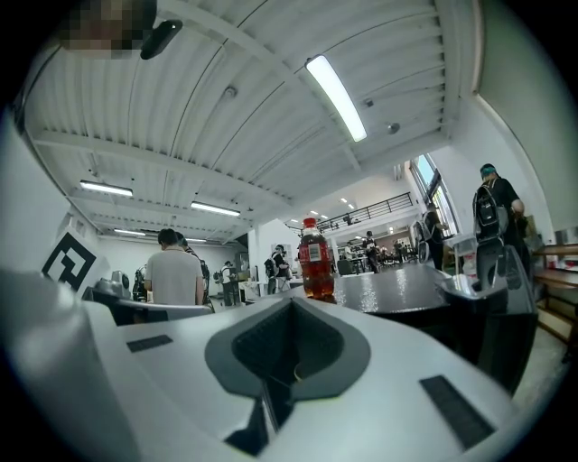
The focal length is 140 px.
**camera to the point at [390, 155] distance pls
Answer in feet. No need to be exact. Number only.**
7

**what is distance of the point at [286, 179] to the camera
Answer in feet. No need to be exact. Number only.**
9

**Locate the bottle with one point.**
[316, 261]

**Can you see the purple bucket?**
no

